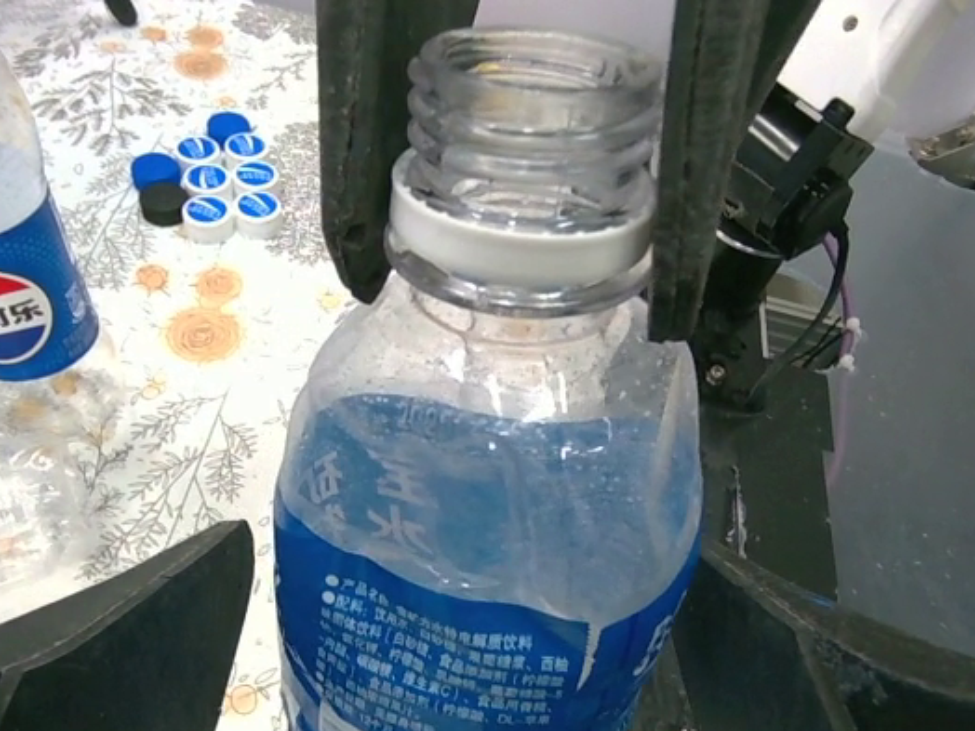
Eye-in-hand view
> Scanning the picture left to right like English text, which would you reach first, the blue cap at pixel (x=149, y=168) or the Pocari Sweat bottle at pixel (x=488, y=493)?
the blue cap
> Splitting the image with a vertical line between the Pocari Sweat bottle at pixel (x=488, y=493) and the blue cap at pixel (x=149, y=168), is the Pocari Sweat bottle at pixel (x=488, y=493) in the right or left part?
right
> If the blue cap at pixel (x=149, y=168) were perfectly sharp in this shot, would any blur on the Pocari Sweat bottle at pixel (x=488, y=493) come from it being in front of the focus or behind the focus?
in front of the focus
